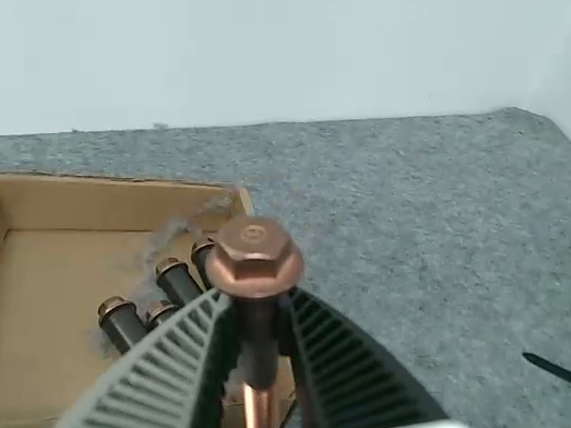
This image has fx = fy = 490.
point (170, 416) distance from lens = 3.2 inches.
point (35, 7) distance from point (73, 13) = 0.9 inches.
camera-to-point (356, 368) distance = 3.7 inches.
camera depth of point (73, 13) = 13.7 inches.
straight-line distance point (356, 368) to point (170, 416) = 1.4 inches.
